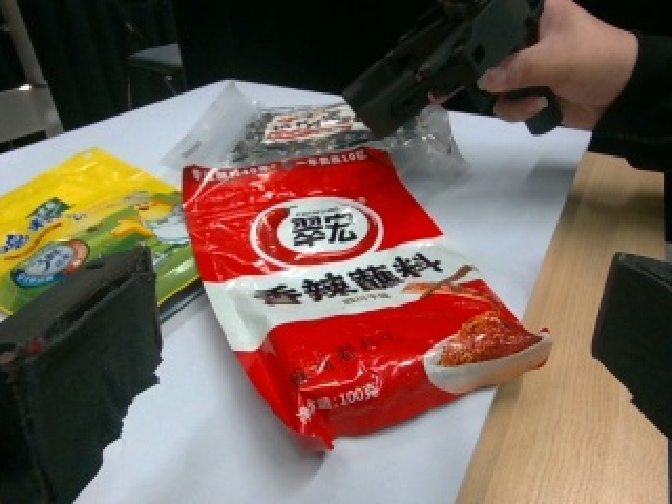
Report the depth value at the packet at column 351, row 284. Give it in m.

0.253

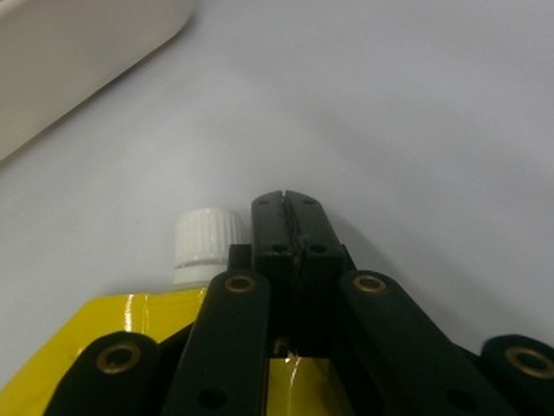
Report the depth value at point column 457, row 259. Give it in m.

0.111

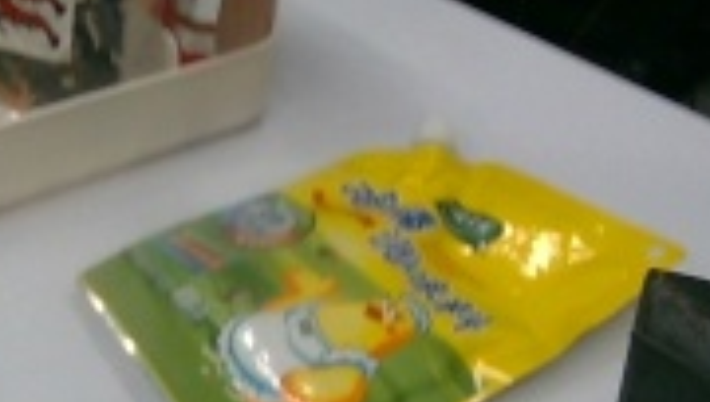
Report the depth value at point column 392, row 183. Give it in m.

0.400

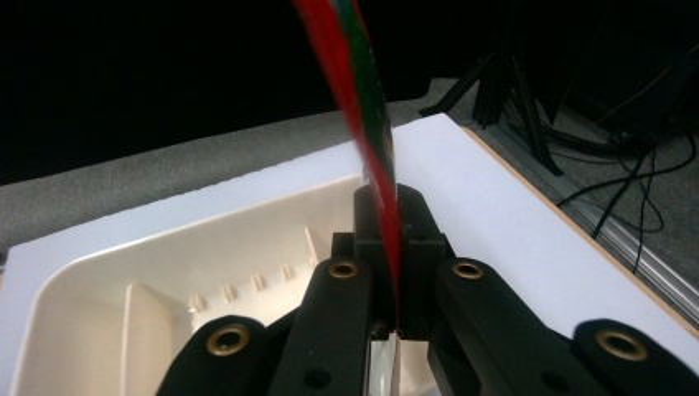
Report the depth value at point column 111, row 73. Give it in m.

1.009

